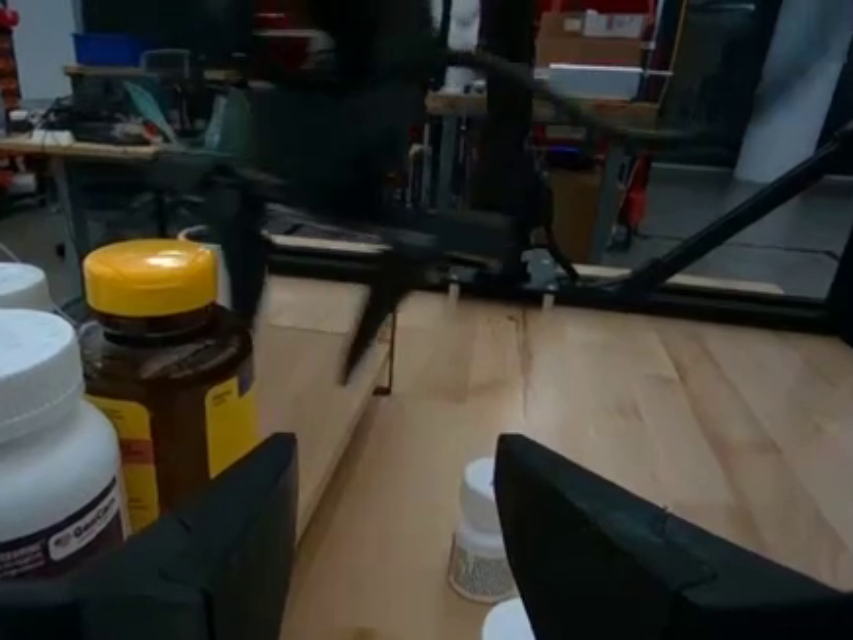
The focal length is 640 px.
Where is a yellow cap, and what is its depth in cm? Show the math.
Position in the image: (147, 274)
Opposite edges: (85, 277), (214, 277)
Size in pixels = 214 - 85 = 129 px
Physical size ≈ 4.3 cm
Depth = focal length × physical size / size in pixels = 640 × 4.3 / 129 = 21.3 cm
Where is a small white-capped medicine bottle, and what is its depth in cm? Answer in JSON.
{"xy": [0, 449], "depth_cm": 16.2}
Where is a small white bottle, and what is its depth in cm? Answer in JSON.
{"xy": [484, 584], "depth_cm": 31.8}
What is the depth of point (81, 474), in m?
0.174
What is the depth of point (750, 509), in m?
0.404
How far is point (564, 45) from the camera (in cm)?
253.3
